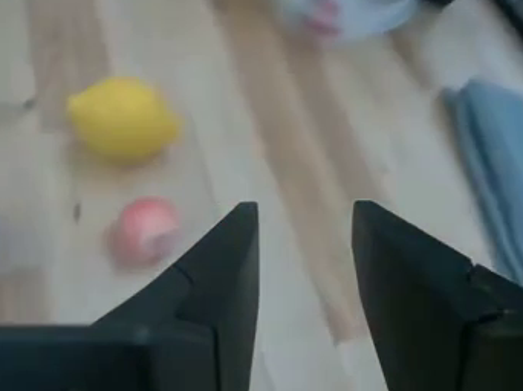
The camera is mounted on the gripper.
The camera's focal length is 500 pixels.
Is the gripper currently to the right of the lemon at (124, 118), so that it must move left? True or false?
true

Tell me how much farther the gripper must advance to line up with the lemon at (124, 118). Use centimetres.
14.2 cm

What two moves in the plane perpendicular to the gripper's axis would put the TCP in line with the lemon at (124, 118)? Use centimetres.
left by 8.0 cm and down by 2.5 cm

